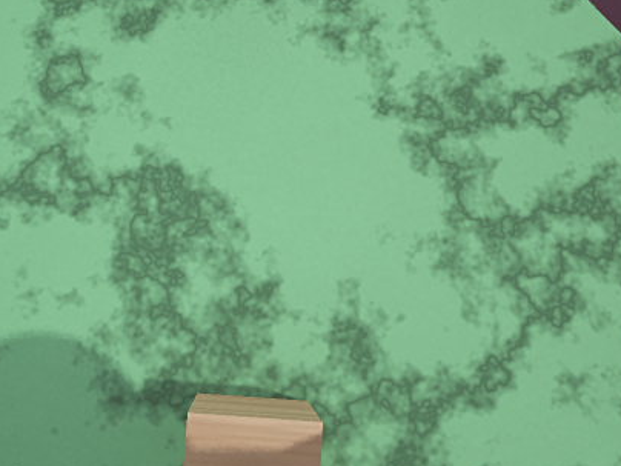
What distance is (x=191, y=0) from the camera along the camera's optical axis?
0.26 meters

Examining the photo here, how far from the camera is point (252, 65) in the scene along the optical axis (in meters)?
0.26

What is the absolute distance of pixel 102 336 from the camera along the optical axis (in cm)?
23.8

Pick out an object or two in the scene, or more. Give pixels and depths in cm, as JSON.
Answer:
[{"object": "block", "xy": [252, 462], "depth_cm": 19.6}]

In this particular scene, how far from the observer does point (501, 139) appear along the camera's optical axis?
268 mm

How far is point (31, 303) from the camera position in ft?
0.77

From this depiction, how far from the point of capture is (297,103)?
260 millimetres

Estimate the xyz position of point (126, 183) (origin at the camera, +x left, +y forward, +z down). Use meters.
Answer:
(0.079, 0.246, -0.021)

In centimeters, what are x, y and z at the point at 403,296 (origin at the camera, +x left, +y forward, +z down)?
(-3.8, 25.5, 2.6)

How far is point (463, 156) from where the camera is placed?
26.5 centimetres

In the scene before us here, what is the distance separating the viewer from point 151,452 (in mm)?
235
